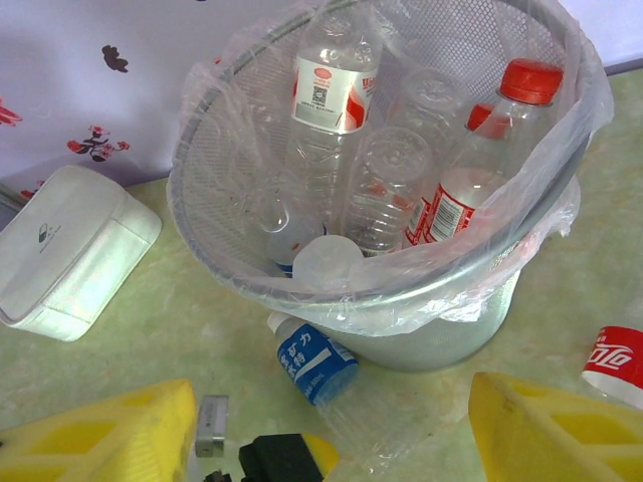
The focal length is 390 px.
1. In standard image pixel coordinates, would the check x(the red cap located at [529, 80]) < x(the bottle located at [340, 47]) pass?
no
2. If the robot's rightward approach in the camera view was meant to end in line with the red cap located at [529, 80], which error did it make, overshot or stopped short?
stopped short
